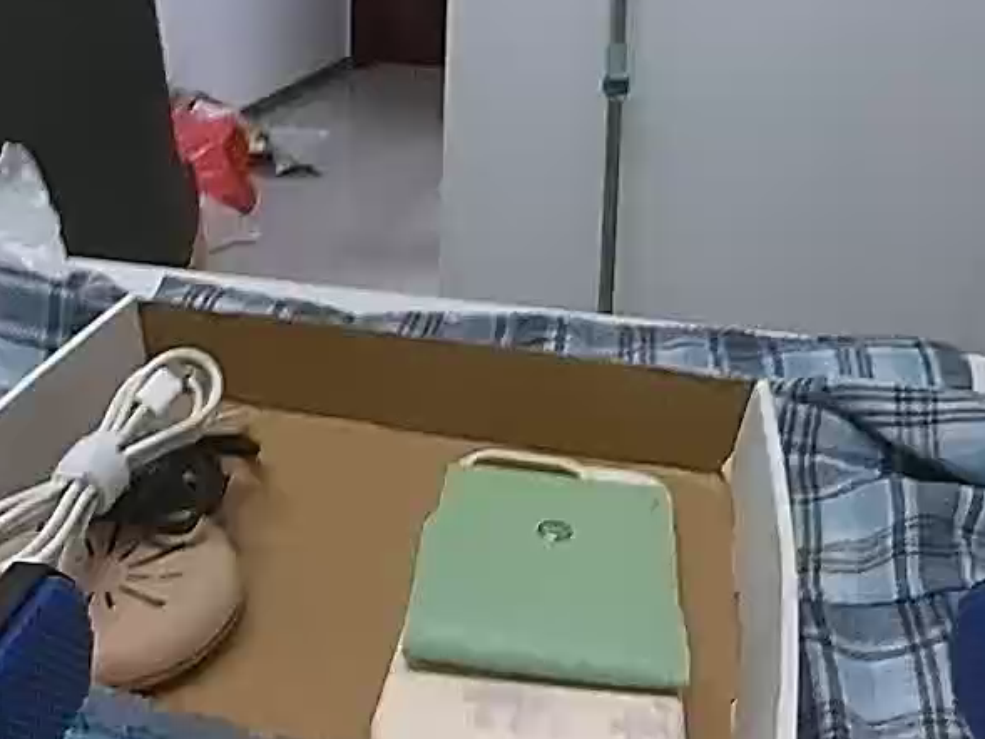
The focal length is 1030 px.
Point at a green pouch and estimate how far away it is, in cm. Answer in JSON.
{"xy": [549, 560], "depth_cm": 27.0}
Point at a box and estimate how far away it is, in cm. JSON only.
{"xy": [363, 417], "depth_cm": 37.7}
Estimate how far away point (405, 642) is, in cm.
23.5
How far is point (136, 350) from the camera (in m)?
0.378
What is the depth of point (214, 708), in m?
0.244
